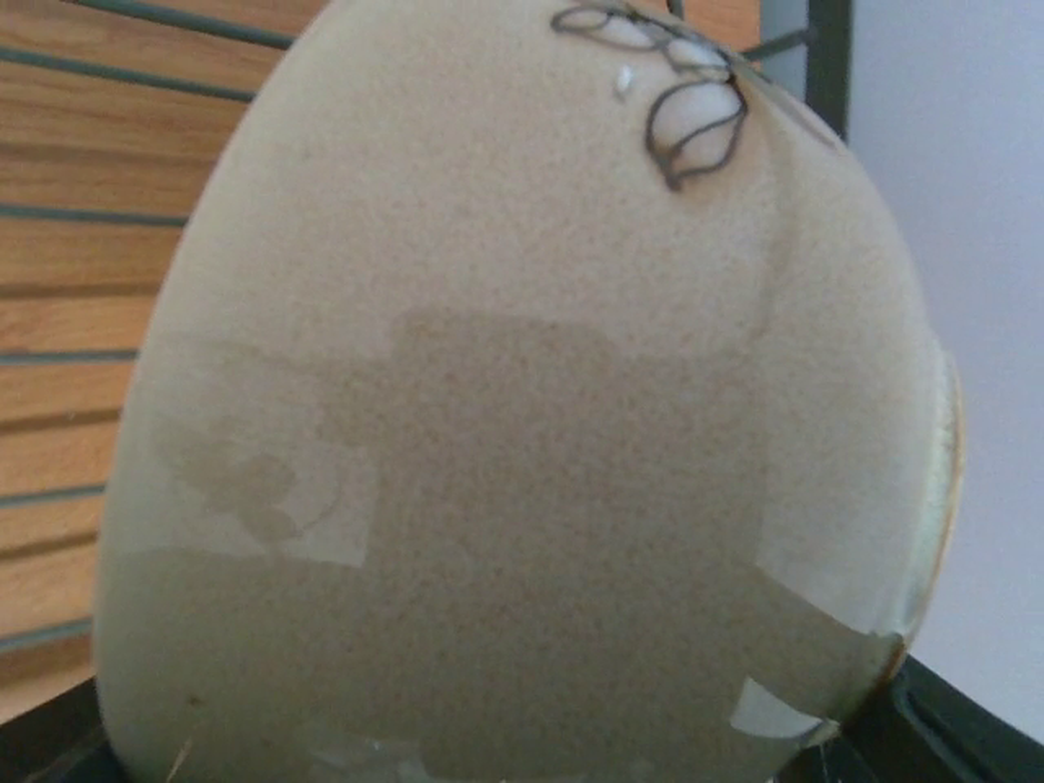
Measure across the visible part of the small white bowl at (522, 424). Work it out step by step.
Physical span ≈ 9.1 cm
Edges: (129, 391), (956, 391)
Span in pixels = 956 − 129 = 827 px
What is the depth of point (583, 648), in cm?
6.2
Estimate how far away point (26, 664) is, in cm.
14.8
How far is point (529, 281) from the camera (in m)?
0.060
